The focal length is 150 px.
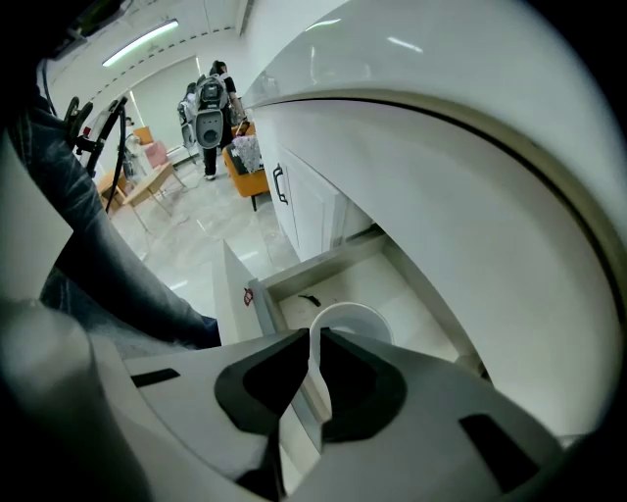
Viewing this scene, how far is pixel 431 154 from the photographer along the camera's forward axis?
0.060 m

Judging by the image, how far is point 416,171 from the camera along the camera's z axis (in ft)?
0.248

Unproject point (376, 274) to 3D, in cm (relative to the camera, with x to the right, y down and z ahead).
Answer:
(11.4, 4.1, 24.8)

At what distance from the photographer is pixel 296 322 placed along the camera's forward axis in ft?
0.695

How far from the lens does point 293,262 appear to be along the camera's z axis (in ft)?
3.166

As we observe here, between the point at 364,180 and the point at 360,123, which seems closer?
the point at 360,123

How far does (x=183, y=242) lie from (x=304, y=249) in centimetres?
131.7

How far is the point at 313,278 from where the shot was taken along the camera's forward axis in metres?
0.226

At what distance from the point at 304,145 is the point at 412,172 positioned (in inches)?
7.75

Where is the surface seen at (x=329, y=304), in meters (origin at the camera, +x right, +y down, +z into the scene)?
(0.026, 0.085, 0.225)

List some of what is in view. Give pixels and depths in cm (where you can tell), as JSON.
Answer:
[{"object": "white bowl", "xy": [361, 323], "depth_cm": 12.6}, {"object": "white counter", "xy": [441, 148]}, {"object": "open drawer", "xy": [416, 295], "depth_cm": 22.0}]

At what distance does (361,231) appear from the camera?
0.798ft

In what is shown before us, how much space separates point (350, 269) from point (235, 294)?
193mm

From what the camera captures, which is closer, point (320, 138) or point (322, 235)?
point (320, 138)

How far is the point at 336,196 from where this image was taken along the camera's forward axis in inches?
7.25

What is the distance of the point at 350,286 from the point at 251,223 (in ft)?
3.812

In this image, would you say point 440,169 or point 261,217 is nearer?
point 440,169

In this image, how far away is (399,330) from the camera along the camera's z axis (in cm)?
19.3
